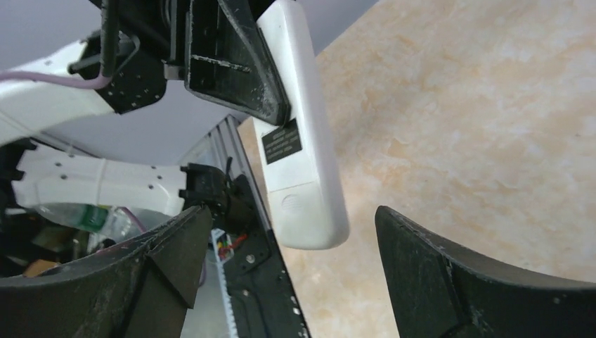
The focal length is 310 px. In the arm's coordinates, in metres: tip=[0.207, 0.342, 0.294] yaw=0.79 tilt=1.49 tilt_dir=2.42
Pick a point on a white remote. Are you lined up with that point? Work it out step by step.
White remote: at (301, 172)
Spot straight below the gripper: (303, 222)
Gap right in the image ≈ 0.007 m
Gap up in the image ≈ 0.021 m
Image right, in the arm's axes = (cos(yaw), sin(yaw)) = (cos(0.79), sin(0.79)) = (0.704, 0.710)
Image up, in the arm's axes = (-sin(yaw), cos(yaw)) = (-0.710, 0.704)
Move = gap right × image right + gap up × image up = 0.007 × (0.704, 0.710) + 0.021 × (-0.710, 0.704) = (-0.010, 0.020) m
New position = tip + move = (0.207, 0.342) + (-0.010, 0.020) = (0.197, 0.362) m
Distance to move = √((-0.010)² + 0.020²) = 0.022 m
Lined up (within 0.02 m)? 0.022 ≥ 0.02, so no
